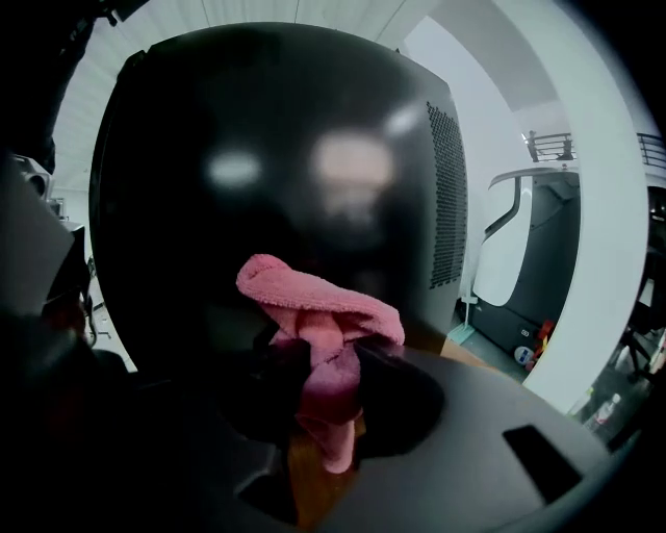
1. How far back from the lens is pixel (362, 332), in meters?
0.10
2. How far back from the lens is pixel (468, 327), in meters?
0.88
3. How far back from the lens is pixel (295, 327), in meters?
0.10
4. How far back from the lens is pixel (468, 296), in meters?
0.88
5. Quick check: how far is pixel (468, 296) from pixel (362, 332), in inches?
49
